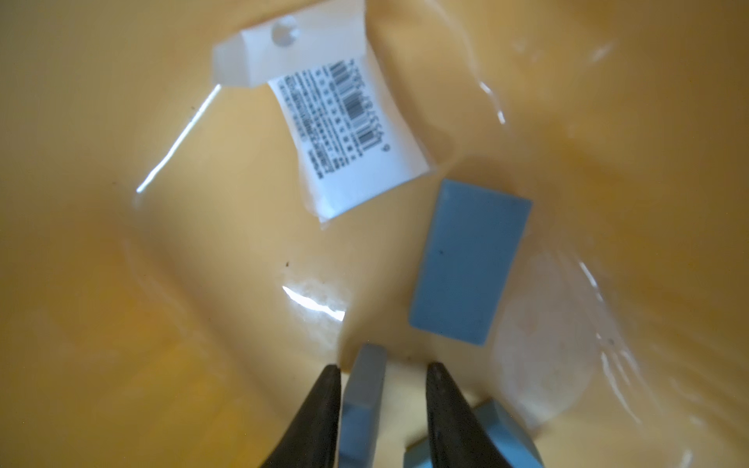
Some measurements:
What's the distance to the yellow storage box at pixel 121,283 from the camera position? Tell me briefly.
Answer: Roughly 95 millimetres.
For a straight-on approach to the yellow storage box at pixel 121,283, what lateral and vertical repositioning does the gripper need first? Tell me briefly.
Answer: Correction is 93 millimetres left and 30 millimetres up.
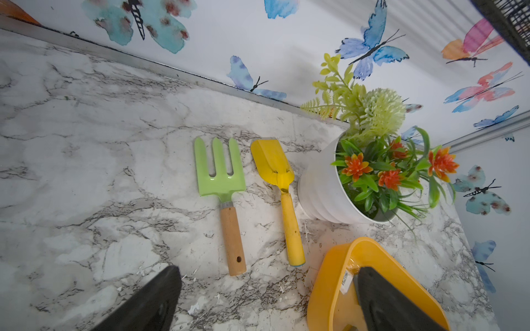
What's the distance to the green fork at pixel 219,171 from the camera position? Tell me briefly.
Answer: Roughly 284 millimetres.
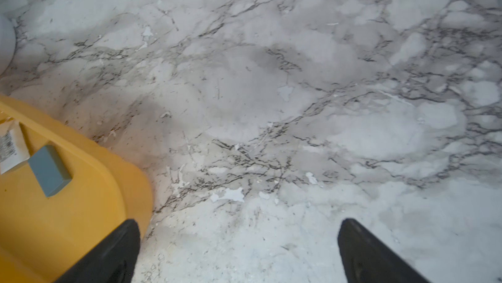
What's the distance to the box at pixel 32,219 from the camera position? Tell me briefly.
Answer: Roughly 218 millimetres.
